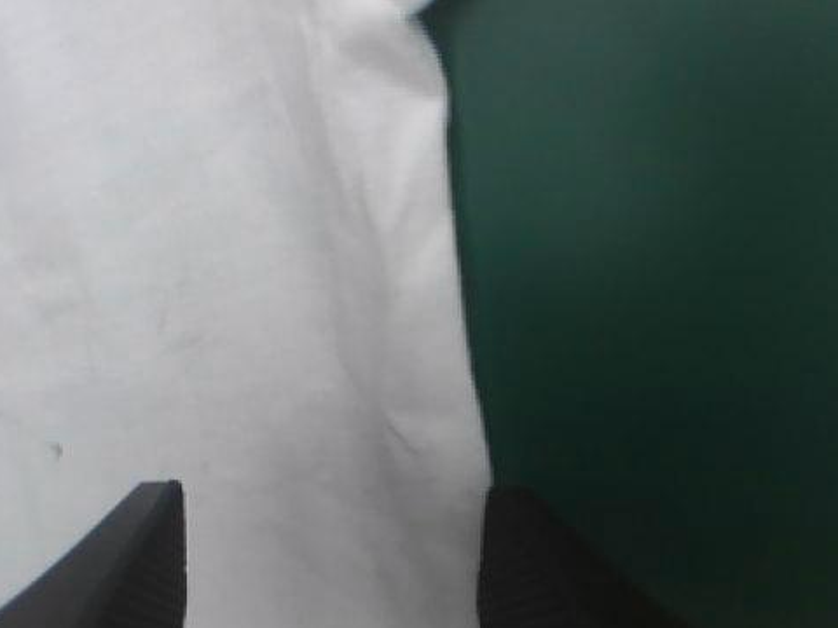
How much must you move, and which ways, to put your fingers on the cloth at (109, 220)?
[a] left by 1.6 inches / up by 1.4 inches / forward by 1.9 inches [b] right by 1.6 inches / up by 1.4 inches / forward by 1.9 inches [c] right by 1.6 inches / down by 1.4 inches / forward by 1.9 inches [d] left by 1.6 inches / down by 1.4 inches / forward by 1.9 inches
[a]
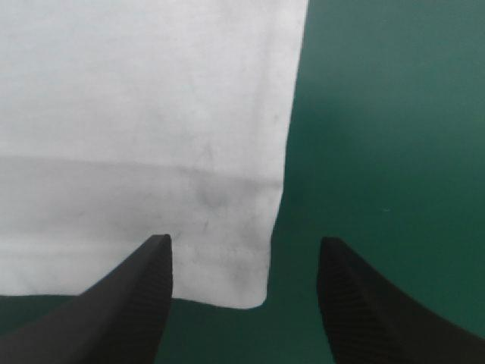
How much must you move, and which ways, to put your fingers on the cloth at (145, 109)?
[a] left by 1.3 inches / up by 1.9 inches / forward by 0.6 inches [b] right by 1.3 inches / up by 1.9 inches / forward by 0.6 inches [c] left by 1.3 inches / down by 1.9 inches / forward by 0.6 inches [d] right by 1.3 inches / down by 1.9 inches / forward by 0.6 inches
[a]
